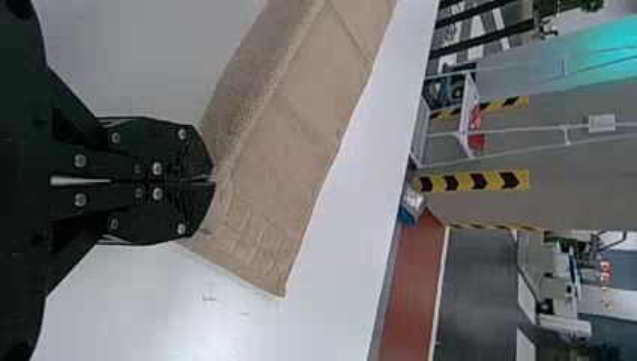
**Question:** Pick the farther one: pixel (176, 321) or pixel (594, 57).
**Answer:** pixel (594, 57)

**Question:** For my depth test, please say which of pixel (272, 38) and pixel (476, 118) is the farther object.
**Answer:** pixel (476, 118)

**Question:** Tell me the distance from the viewpoint to pixel (379, 51). Answer in meters. A rough figure will do.
**Answer:** 0.6 m

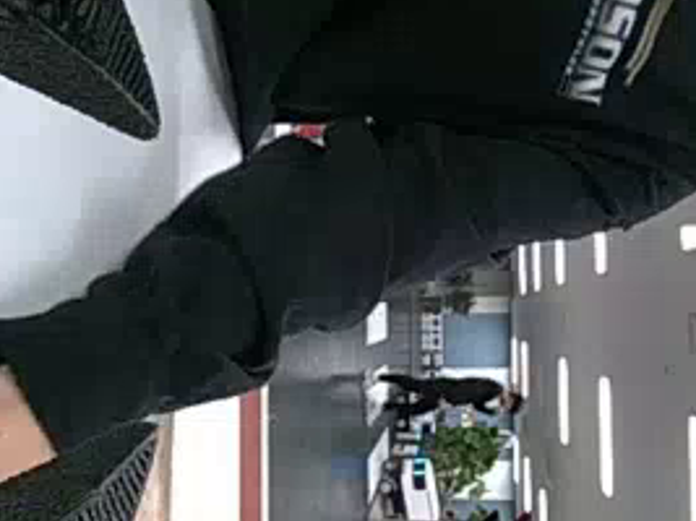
**Question:** Pick the farther one: pixel (194, 89) or pixel (457, 441).
**Answer:** pixel (457, 441)

**Question:** For my depth test, please say which of pixel (105, 256) and pixel (634, 352) is the farther object.
**Answer:** pixel (634, 352)

**Question:** Tell me the distance from the viewpoint to pixel (530, 438). Answer in meters. A rough figure will do.
**Answer:** 8.0 m

